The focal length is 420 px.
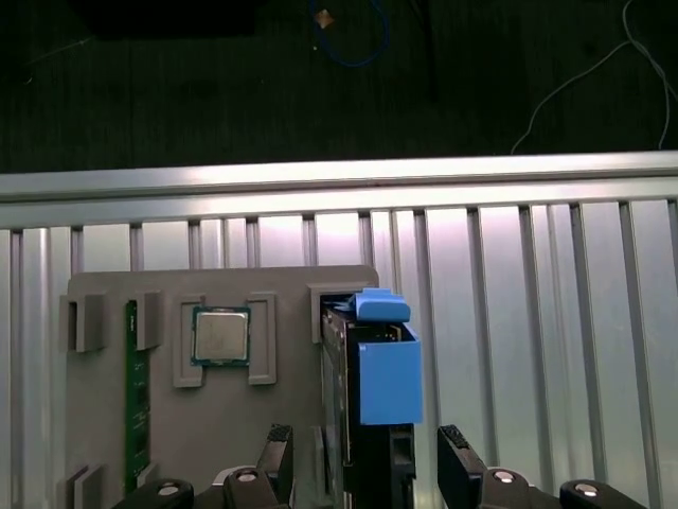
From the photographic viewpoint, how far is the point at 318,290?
0.268 metres

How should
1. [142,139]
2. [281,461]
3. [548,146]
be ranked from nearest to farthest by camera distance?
1. [281,461]
2. [142,139]
3. [548,146]

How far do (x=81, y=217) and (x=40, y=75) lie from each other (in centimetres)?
109.3

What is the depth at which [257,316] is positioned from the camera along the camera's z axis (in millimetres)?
271

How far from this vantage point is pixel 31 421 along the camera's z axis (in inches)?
10.55

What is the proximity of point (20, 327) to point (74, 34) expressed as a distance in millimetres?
1139

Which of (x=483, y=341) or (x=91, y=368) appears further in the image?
(x=483, y=341)

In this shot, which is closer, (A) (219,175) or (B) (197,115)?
(A) (219,175)

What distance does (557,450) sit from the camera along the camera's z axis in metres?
0.295

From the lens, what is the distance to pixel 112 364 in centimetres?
26.9

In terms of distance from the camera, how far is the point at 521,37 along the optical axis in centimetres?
120.7

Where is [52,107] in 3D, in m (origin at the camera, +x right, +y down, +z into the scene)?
(-0.743, -0.392, 1.073)

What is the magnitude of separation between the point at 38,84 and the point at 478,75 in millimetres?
1182

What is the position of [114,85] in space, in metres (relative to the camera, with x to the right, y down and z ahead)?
(-0.585, -0.453, 1.083)

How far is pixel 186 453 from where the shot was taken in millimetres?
269

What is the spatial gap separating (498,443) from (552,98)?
3.931ft

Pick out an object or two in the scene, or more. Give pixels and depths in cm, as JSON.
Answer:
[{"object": "processor", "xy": [221, 336], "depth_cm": 26.4}, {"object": "grey fixture", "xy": [212, 435], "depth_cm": 27.1}, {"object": "disk", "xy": [388, 382], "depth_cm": 13.3}, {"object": "memory stick", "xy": [132, 393], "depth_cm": 25.0}]

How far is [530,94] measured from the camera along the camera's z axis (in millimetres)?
1194
